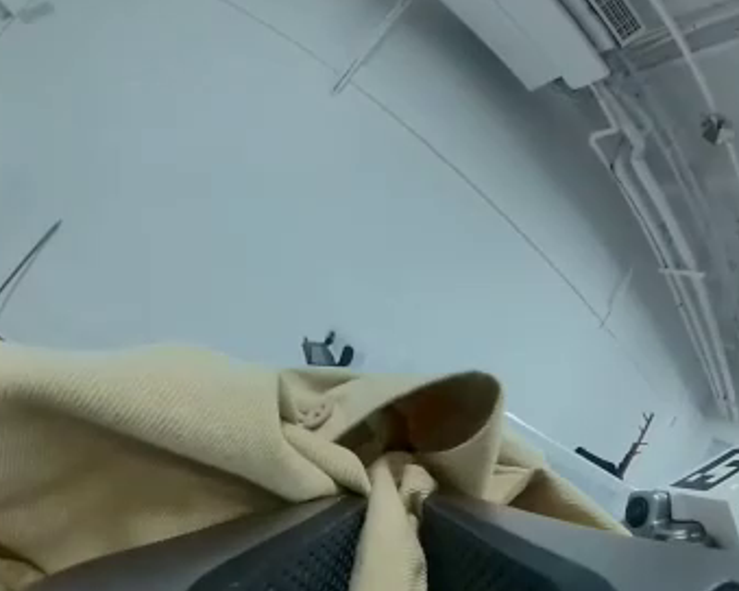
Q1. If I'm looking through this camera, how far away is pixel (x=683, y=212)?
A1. Its depth is about 2.26 metres.

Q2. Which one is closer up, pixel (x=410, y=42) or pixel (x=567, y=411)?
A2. Should be pixel (x=410, y=42).

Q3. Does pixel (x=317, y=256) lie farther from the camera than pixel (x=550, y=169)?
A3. no

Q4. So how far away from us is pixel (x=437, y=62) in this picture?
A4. Looks like 1.77 metres.

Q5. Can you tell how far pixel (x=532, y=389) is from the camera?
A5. Looks like 2.17 metres.

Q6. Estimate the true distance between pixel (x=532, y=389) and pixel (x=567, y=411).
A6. Roughly 0.53 metres in a straight line.

